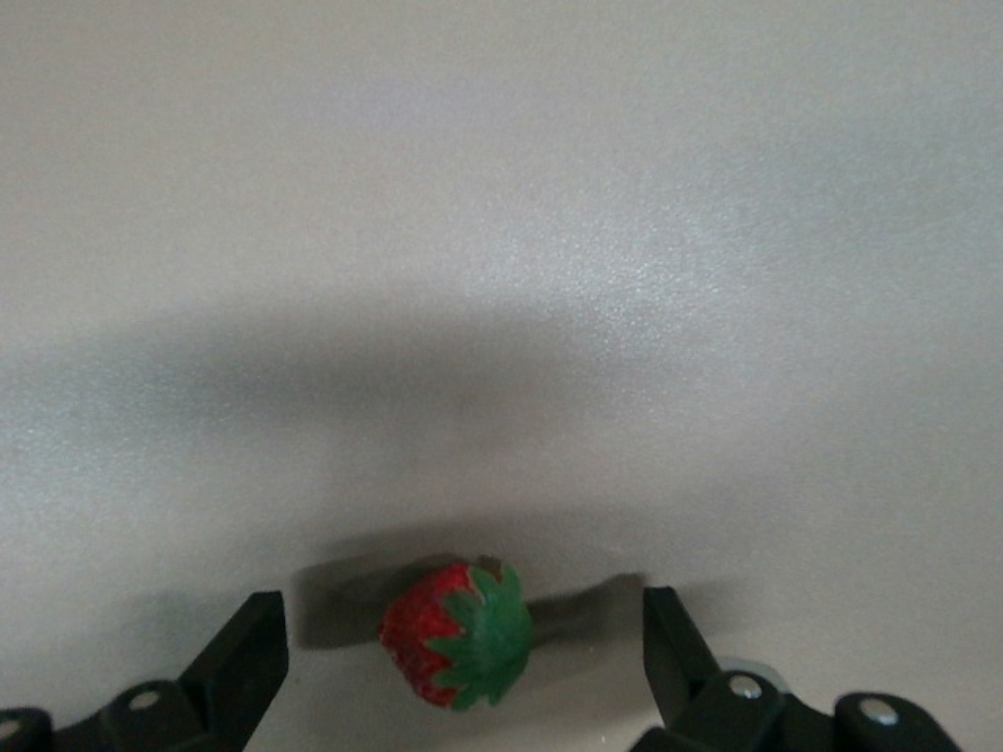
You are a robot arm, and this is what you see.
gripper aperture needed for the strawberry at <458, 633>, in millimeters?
Best guess: 31 mm.
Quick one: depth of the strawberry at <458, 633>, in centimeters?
Looks like 13.4 cm.
